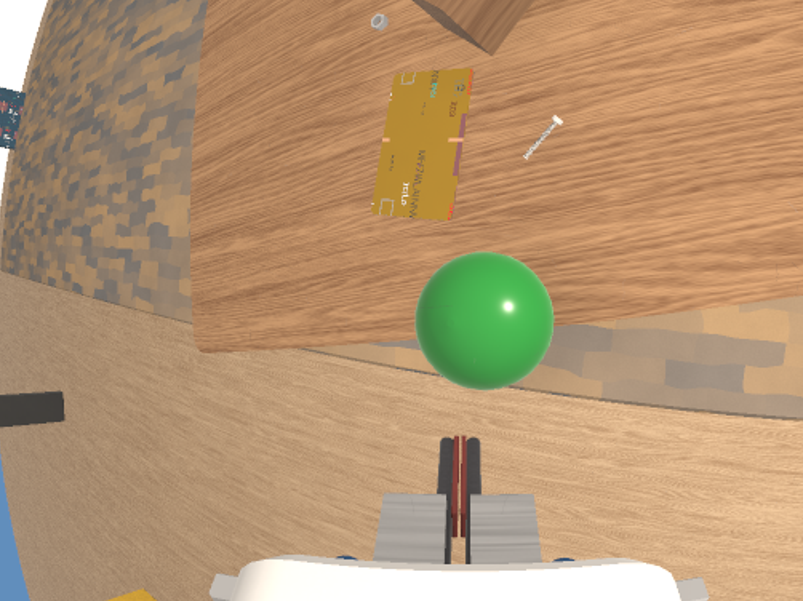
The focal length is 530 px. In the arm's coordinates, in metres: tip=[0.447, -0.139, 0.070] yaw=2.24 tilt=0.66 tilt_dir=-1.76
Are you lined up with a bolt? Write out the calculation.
Bolt: at (555, 122)
Going straight down, the gripper lands at: (584, 382)
Gap right in the picture ≈ -0.010 m
Gap up in the picture ≈ 0.125 m
Picture right, in the arm's axes = (cos(yaw), sin(yaw)) = (cos(2.24), sin(2.24)) = (-0.620, 0.784)
Picture up, in the arm's axes = (-sin(yaw), cos(yaw)) = (-0.784, -0.620)
Move = gap right × picture right + gap up × picture up = -0.010 × (-0.620, 0.784) + 0.125 × (-0.784, -0.620) = (-0.092, -0.085) m
Goal = tip + move = (0.447, -0.139) + (-0.092, -0.085) = (0.355, -0.224) m
Length of the move = √((-0.092)² + (-0.085)²) = 0.125 m
Lined up (within 0.02 m)? 0.125 ≥ 0.02, so no
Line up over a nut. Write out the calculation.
Nut: at (381, 24)
Going straight down, the gripper lands at: (584, 382)
Gap right in the picture ≈ -0.119 m
Gap up in the picture ≈ 0.210 m
Picture right, in the arm's axes = (cos(yaw), sin(yaw)) = (cos(2.24), sin(2.24)) = (-0.620, 0.784)
Picture up, in the arm's axes = (-sin(yaw), cos(yaw)) = (-0.784, -0.620)
Move = gap right × picture right + gap up × picture up = -0.119 × (-0.620, 0.784) + 0.210 × (-0.784, -0.620) = (-0.091, -0.223) m
Goal = tip + move = (0.447, -0.139) + (-0.091, -0.223) = (0.356, -0.362) m
Length of the move = √((-0.091)² + (-0.223)²) = 0.241 m
Lined up before the move (within 0.02 m)? 0.241 ≥ 0.02, so no
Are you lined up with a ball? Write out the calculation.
Ball: at (483, 320)
Going straight down, the gripper lands at: (584, 382)
Gap right in the picture ≈ -0.024 m
Gap up in the picture ≈ 0.031 m
Picture right, in the arm's axes = (cos(yaw), sin(yaw)) = (cos(2.24), sin(2.24)) = (-0.620, 0.784)
Picture up, in the arm's axes = (-sin(yaw), cos(yaw)) = (-0.784, -0.620)
Move = gap right × picture right + gap up × picture up = -0.024 × (-0.620, 0.784) + 0.031 × (-0.784, -0.620) = (-0.009, -0.038) m
Goal = tip + move = (0.447, -0.139) + (-0.009, -0.038) = (0.438, -0.177) m
Length of the move = √((-0.009)² + (-0.038)²) = 0.039 m
Lined up (within 0.02 m)? 0.039 ≥ 0.02, so no
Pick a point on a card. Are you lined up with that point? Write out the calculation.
Card: at (423, 144)
Going straight down, the gripper lands at: (584, 382)
Gap right in the picture ≈ -0.087 m
Gap up in the picture ≈ 0.125 m
Picture right, in the arm's axes = (cos(yaw), sin(yaw)) = (cos(2.24), sin(2.24)) = (-0.620, 0.784)
Picture up, in the arm's axes = (-sin(yaw), cos(yaw)) = (-0.784, -0.620)
Move = gap right × picture right + gap up × picture up = -0.087 × (-0.620, 0.784) + 0.125 × (-0.784, -0.620) = (-0.044, -0.146) m
Goal = tip + move = (0.447, -0.139) + (-0.044, -0.146) = (0.403, -0.285) m
Length of the move = √((-0.044)² + (-0.146)²) = 0.152 m
Lined up (within 0.02 m)? 0.152 ≥ 0.02, so no
